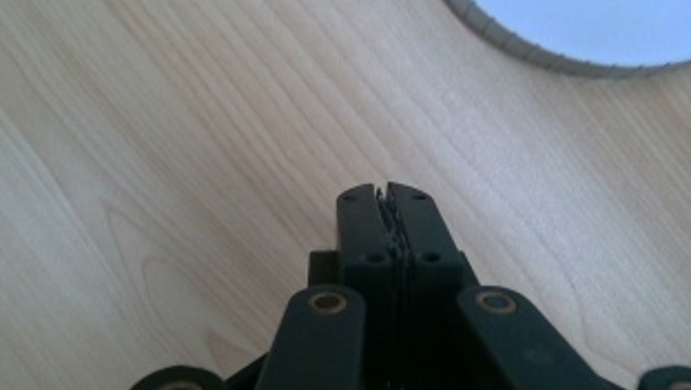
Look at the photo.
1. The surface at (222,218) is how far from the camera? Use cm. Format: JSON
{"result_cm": 20.6}
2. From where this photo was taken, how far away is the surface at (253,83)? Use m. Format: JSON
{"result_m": 0.206}
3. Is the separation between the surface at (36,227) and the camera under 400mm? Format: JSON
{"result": true}
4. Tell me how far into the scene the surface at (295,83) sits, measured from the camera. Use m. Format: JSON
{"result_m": 0.205}
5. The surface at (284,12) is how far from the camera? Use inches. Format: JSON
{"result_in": 8.1}
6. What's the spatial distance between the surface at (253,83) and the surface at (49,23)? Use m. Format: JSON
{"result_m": 0.097}
